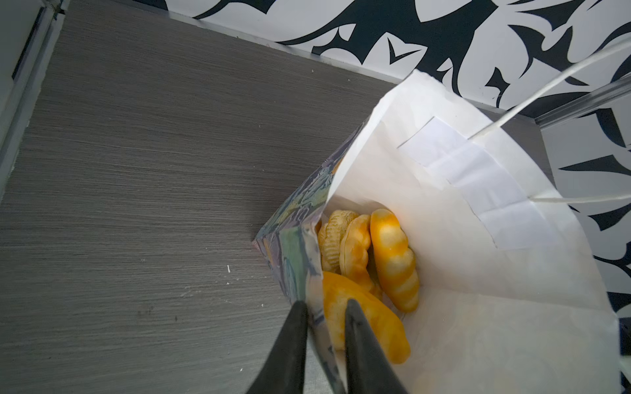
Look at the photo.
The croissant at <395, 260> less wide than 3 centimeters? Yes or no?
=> No
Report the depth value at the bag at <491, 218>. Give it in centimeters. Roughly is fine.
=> Roughly 17 centimeters
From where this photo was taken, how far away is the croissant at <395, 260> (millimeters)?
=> Roughly 242 millimeters
